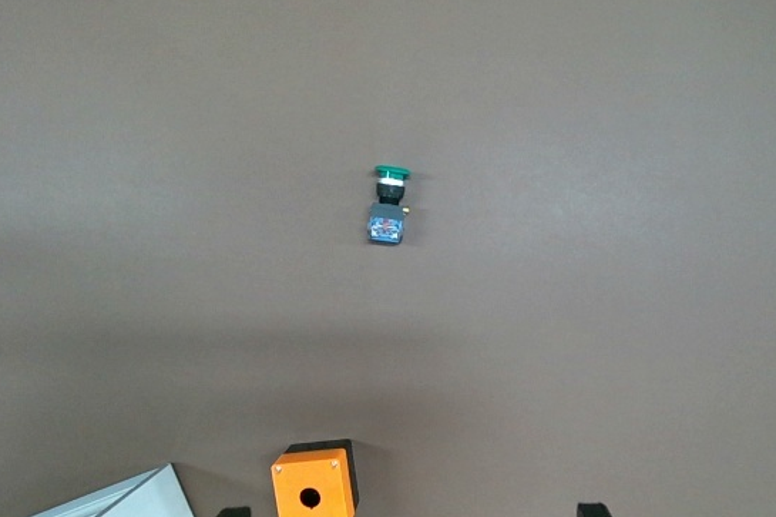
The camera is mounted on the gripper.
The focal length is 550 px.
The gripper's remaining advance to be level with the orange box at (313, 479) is 390 mm.
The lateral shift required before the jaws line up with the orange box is 128 mm left.
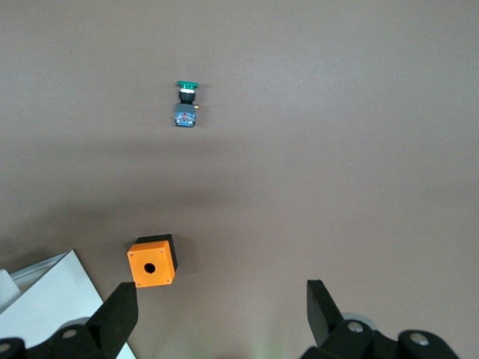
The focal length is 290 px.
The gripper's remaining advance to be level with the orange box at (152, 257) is 371 mm.
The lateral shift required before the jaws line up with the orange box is 154 mm left.
